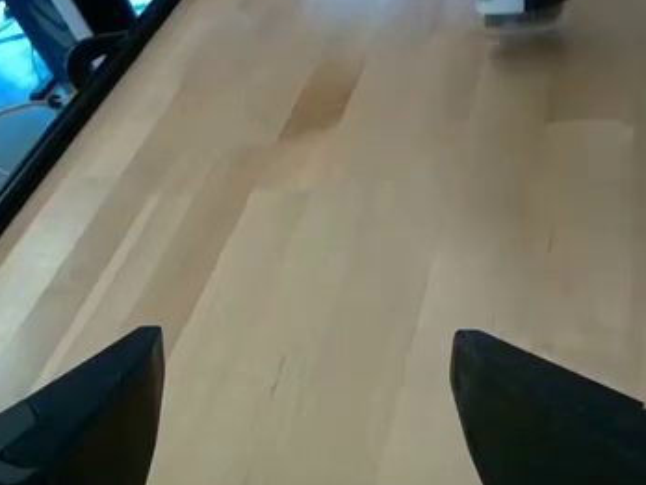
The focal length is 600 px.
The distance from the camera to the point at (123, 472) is 3.1 inches.
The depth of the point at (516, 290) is 12.6 inches.
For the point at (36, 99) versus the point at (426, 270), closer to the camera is the point at (426, 270).
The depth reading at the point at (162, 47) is 25.7 inches.
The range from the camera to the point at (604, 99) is 15.5 inches.
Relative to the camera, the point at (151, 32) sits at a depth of 27.0 inches.
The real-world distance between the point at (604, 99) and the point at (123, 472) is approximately 15.3 inches.
